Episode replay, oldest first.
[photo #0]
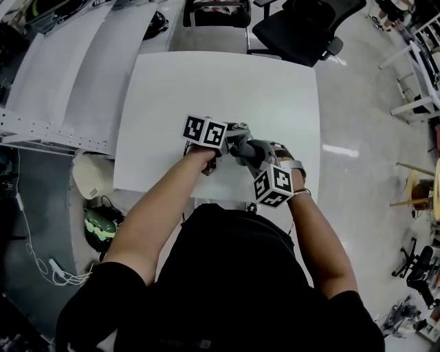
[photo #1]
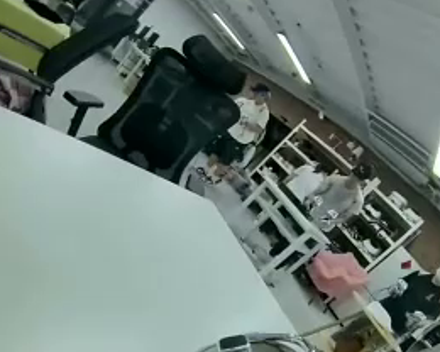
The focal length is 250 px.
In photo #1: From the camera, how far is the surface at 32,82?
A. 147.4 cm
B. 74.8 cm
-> B
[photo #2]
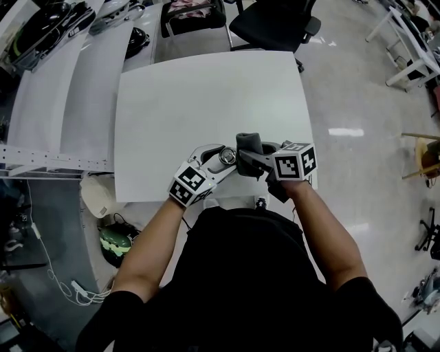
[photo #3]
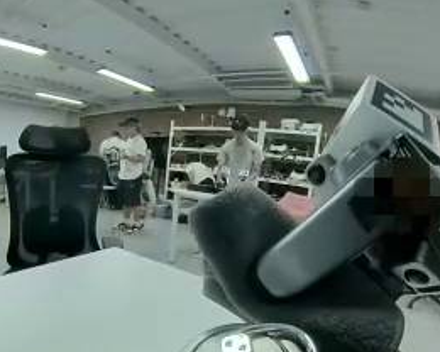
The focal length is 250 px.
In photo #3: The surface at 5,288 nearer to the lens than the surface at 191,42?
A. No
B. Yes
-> B
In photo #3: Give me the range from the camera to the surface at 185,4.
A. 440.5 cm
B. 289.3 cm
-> B
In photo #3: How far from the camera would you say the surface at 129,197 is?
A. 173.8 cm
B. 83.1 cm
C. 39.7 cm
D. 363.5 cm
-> D
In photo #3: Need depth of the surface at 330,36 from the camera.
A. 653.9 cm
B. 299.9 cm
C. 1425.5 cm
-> B
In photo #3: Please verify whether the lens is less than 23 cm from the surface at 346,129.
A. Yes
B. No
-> A
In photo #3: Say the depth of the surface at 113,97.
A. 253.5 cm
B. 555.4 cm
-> B
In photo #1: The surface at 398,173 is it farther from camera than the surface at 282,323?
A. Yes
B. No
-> A
